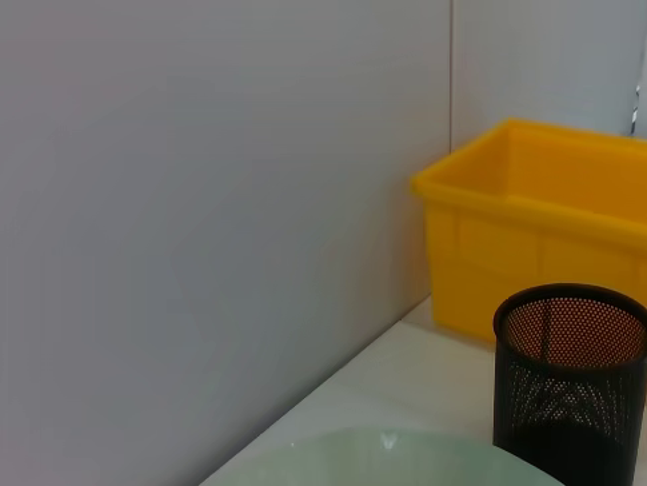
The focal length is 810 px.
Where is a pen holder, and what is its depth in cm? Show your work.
Location: (576, 387)
Edges: (496, 386), (641, 412)
Span in pixels = √((641 − 496)² + (412 − 386)²) = 147 px
True span ≈ 7.5 cm
Distance from the camera = focal length × true span ÷ span in pixels = 810 × 7.5 ÷ 147 = 41.3 cm
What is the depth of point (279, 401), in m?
0.526
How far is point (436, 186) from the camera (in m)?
0.532
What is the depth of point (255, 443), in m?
0.504
